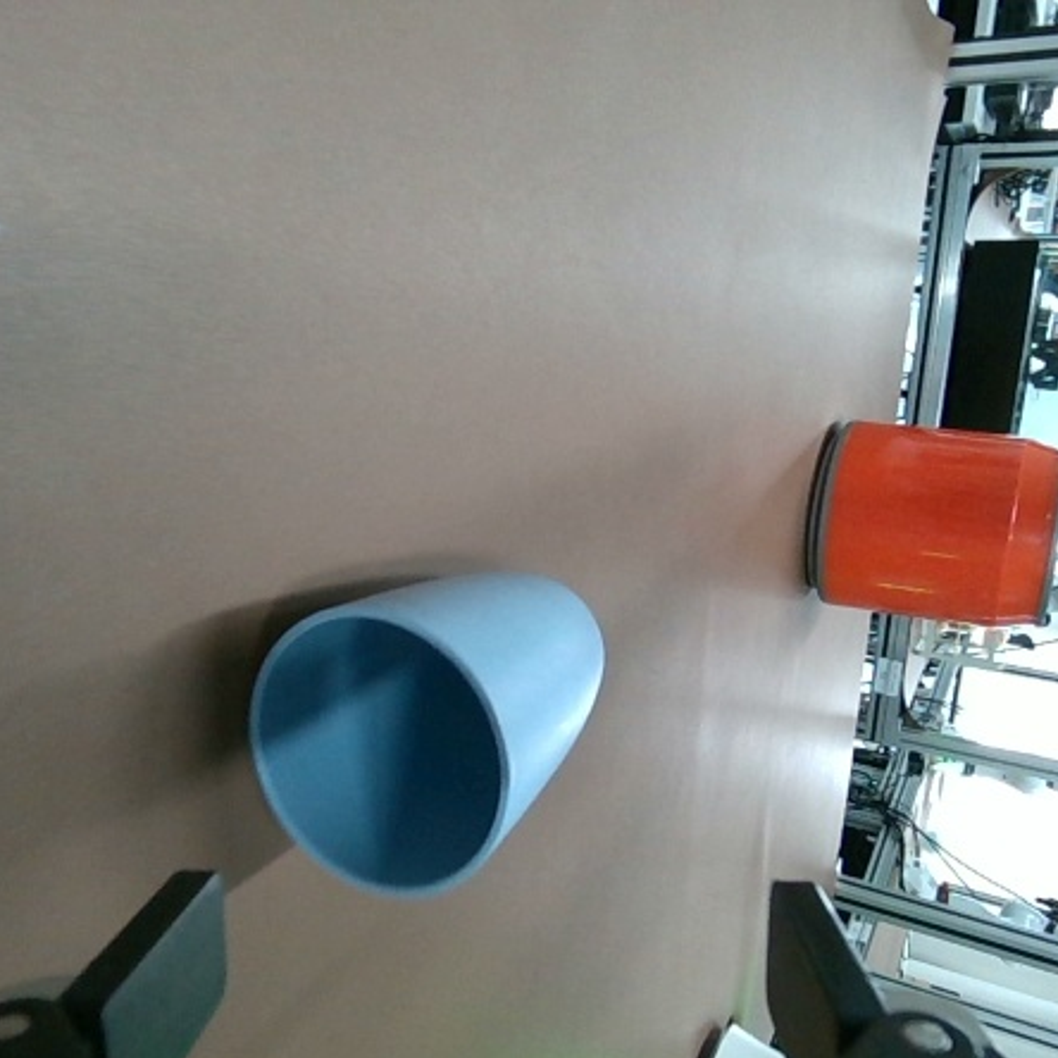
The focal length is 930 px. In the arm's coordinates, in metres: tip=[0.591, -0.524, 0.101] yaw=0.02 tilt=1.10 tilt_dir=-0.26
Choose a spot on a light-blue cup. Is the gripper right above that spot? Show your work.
Light-blue cup: at (418, 708)
Going straight down, the gripper lands at: (121, 796)
Gap right in the image: about 0.093 m
Gap up in the image: about -0.017 m, after correcting for the viewing angle (in raw pixels, the point is above the landing spot)
Image right, in the arm's axes = (cos(yaw), sin(yaw)) = (cos(0.02), sin(0.02)) = (1.000, 0.020)
Image up, in the arm's axes = (-sin(yaw), cos(yaw)) = (-0.020, 1.000)
Move = gap right * image right + gap up * image up = 0.093 * (1.000, 0.020) + (-0.017) * (-0.020, 1.000) = (0.093, -0.015) m
New position = tip + move = (0.591, -0.524) + (0.093, -0.015) = (0.684, -0.539) m
Length of the move = sqrt(0.093^2 + (-0.015)^2) = 0.094 m
Lined up (within 0.02 m)? 0.094 >= 0.02, so no
